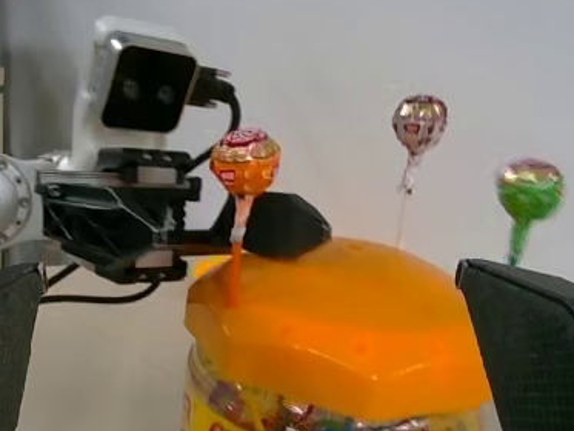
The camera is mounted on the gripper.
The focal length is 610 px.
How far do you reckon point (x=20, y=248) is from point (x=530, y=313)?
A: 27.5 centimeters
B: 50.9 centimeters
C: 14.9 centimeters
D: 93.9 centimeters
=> A
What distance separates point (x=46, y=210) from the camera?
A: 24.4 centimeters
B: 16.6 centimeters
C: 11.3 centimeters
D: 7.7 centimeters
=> A
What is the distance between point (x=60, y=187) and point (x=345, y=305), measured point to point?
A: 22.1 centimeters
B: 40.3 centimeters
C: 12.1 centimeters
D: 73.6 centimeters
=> C
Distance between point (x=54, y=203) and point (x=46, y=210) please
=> 0.9 centimeters
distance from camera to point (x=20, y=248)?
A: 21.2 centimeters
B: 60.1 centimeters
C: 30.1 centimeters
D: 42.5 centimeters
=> C
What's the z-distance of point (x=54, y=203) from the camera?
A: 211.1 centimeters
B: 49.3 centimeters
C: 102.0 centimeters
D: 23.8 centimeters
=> D
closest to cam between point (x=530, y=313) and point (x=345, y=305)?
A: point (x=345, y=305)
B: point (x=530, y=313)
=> B
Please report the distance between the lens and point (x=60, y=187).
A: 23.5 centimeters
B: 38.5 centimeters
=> A
